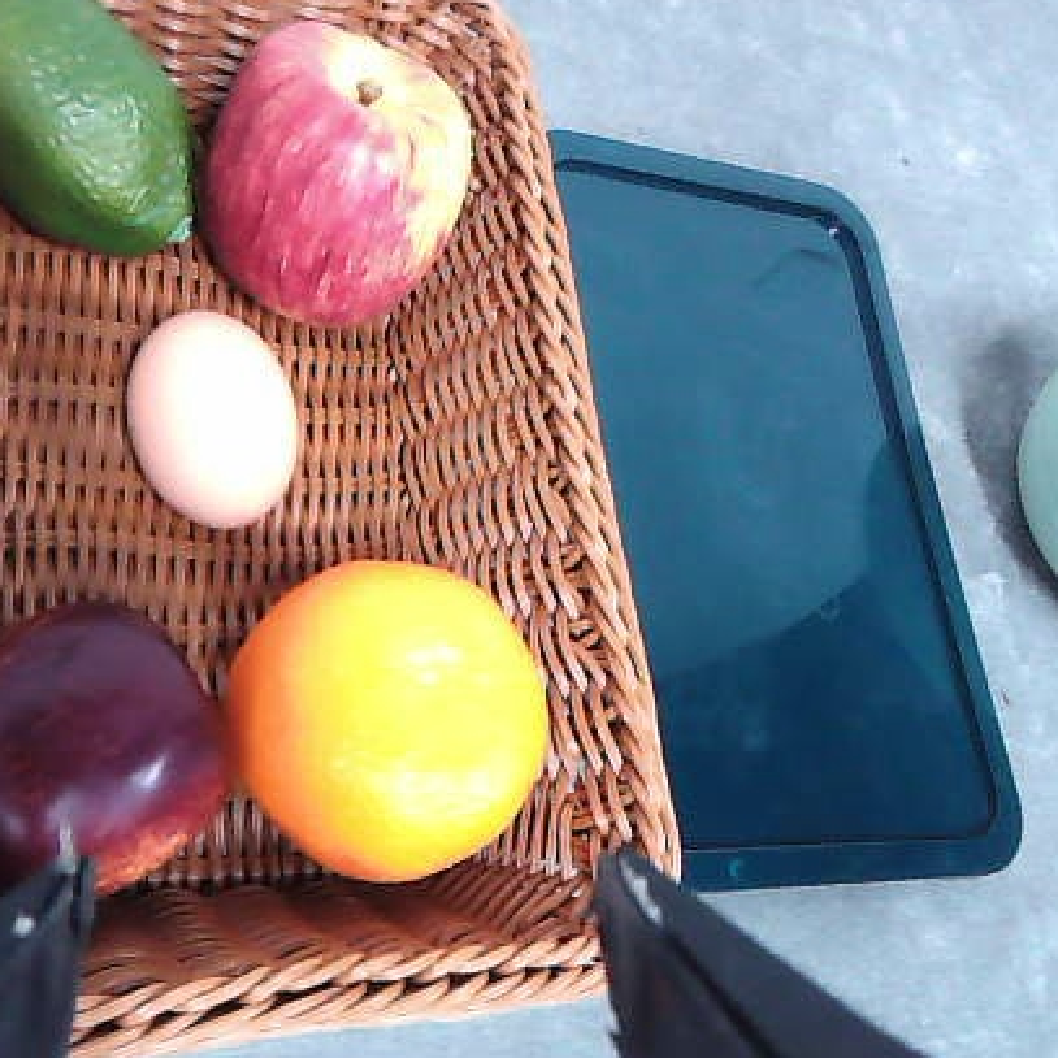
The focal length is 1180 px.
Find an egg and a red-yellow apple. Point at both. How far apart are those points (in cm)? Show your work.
Egg: pixel (209, 399), depth ~ 29.6 cm
Red-yellow apple: pixel (341, 144), depth ~ 29.8 cm
Gap in the image plane ~ 7.2 cm
Depth gap = 29.8 - 29.6 = 0.2 cm
Total distance = sqrt(gap in the image plane**2 + depth gap**2) = sqrt(7.2**2 + 0.2**2) = 7.2 cm
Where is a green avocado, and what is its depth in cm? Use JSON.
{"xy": [42, 92], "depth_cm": 29.3}
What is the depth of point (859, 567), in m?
0.43
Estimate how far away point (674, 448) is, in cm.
41.2
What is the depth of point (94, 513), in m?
0.32
